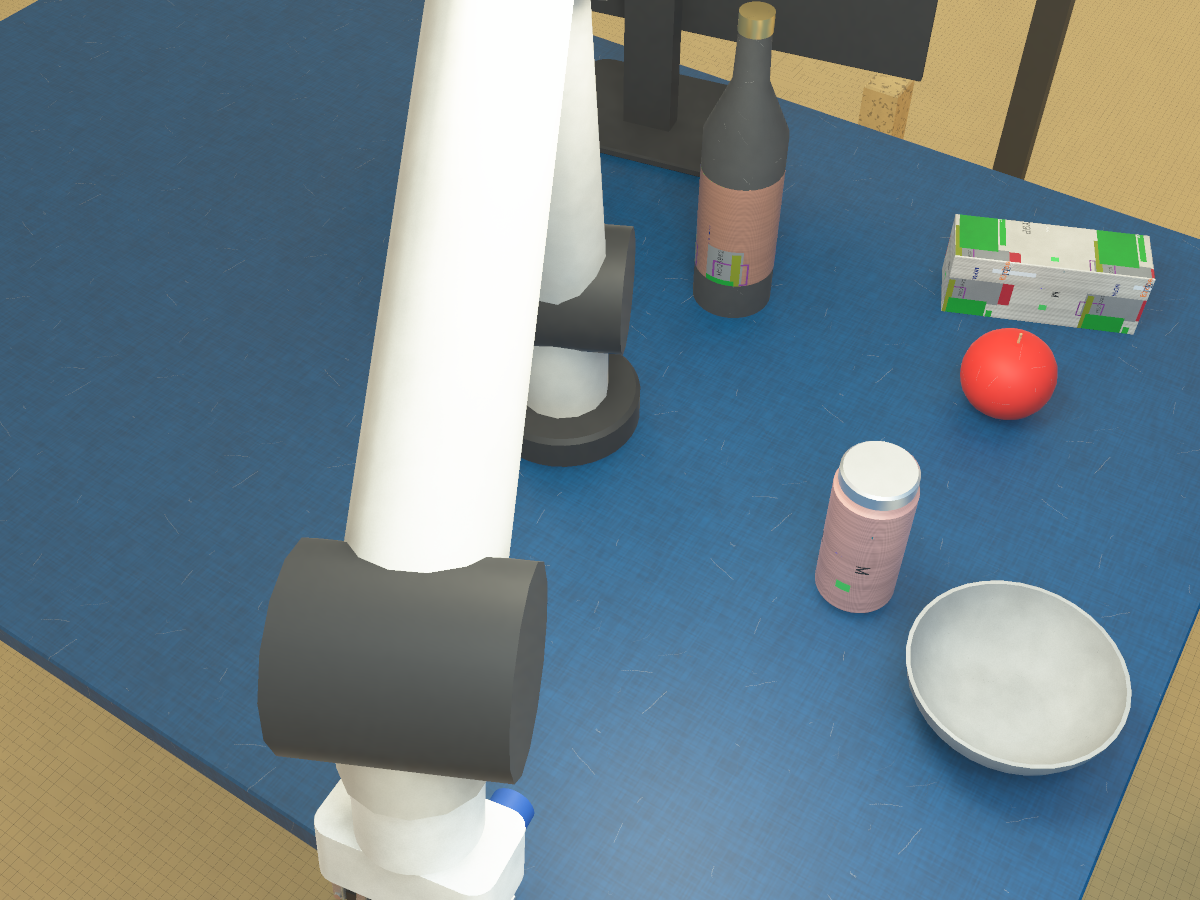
1. hey which is further back, the monitor at pixel <800, 29> or the surface at <1089, 519>
monitor at pixel <800, 29>
2. Which is further into the scene, the box at pixel <1047, 274> or the bowl at pixel <1017, 677>?
box
3. How far back from the lens is the jar at pixel <867, 526> (centimeters)? A rough figure will do.
95
4. The surface at <198, 0> is how far from the camera (centimeters)? A rough figure will do.
168
5. Now determine: the surface at <1063, 742> or the surface at <690, 204>, which is farther from the camera?
surface at <690, 204>
6. How much distance separates the camera from the surface at <57, 537> (centimeters)? A rough figure will do.
109
7. what's the real distance the monitor at pixel <800, 29> to the box at pixel <1047, 274>
Measure in centimeters. A rough figure will do.
36
